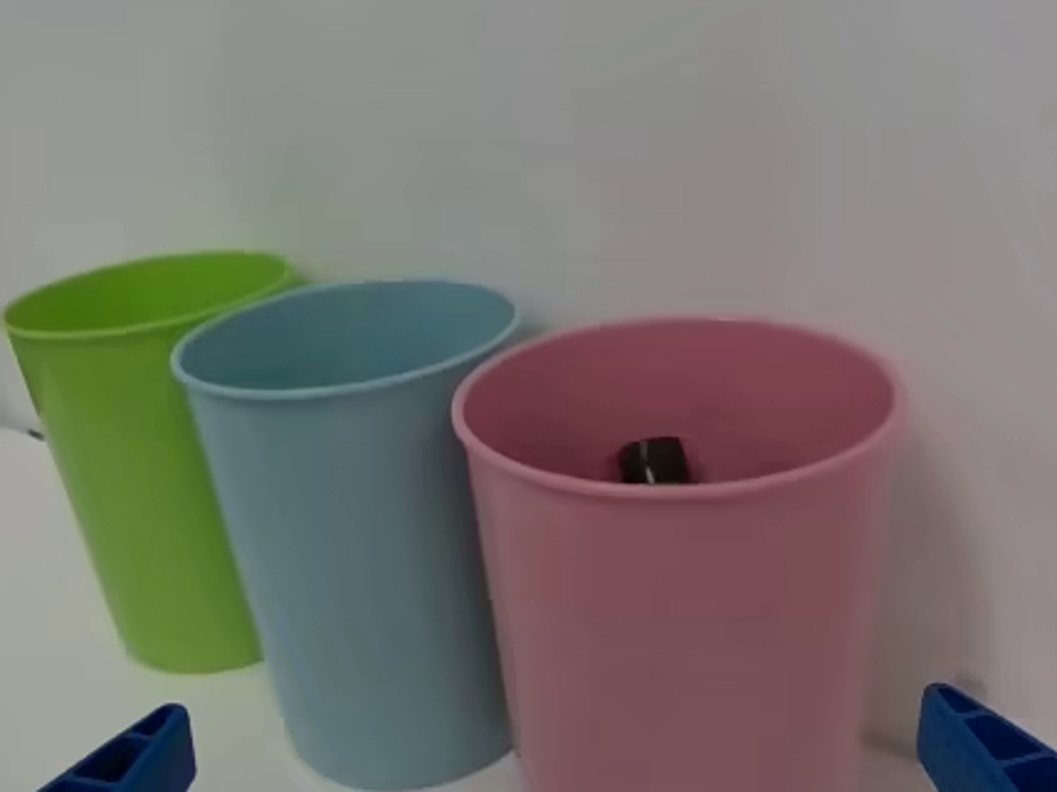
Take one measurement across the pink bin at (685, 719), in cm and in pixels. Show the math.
Physical size ≈ 13.5 cm
Opposite edges: (500, 637), (868, 637)
Apparent size = 868 - 500 = 368 px
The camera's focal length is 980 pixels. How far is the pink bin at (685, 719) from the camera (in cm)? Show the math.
Distance from the camera = focal length × physical size / apparent size = 980 × 13.5 / 368 = 36.0 cm
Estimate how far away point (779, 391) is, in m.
0.411
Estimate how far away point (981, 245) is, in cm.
36.7
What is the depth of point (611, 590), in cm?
31.6
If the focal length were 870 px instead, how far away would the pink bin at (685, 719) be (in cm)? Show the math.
Distance from the camera = focal length × physical size / apparent size = 870 × 13.5 / 368 = 31.9 cm
